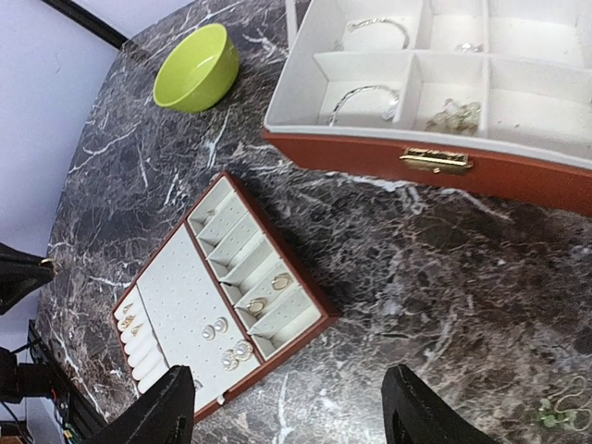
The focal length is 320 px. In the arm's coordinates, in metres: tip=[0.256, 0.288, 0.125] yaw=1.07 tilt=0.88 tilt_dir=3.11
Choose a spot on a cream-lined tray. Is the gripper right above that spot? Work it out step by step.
Cream-lined tray: at (223, 304)
Spot straight below the gripper: (376, 350)
Gap right in the image ~ -0.110 m
Gap up in the image ~ 0.033 m
Image right, in the arm's axes = (cos(yaw), sin(yaw)) = (cos(1.07), sin(1.07)) = (0.480, 0.877)
Image up, in the arm's axes = (-sin(yaw), cos(yaw)) = (-0.877, 0.480)
Move = gap right * image right + gap up * image up = -0.110 * (0.480, 0.877) + 0.033 * (-0.877, 0.480) = (-0.082, -0.081) m
Target = tip + move = (0.256, 0.288) + (-0.082, -0.081) = (0.174, 0.207) m
Length of the move = sqrt((-0.082)**2 + (-0.081)**2) = 0.115 m
Lined up (within 0.02 m)? 0.115 >= 0.02, so no
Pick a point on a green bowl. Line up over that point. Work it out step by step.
Green bowl: at (188, 67)
Spot straight below the gripper: (376, 350)
Gap right in the image ~ -0.192 m
Gap up in the image ~ 0.315 m
Image right, in the arm's axes = (cos(yaw), sin(yaw)) = (cos(1.07), sin(1.07)) = (0.480, 0.877)
Image up, in the arm's axes = (-sin(yaw), cos(yaw)) = (-0.877, 0.480)
Move = gap right * image right + gap up * image up = -0.192 * (0.480, 0.877) + 0.315 * (-0.877, 0.480) = (-0.368, -0.017) m
Target = tip + move = (0.256, 0.288) + (-0.368, -0.017) = (-0.112, 0.271) m
Length of the move = sqrt((-0.368)**2 + (-0.017)**2) = 0.368 m
Lined up already (within 0.02 m)? 0.368 >= 0.02, so no
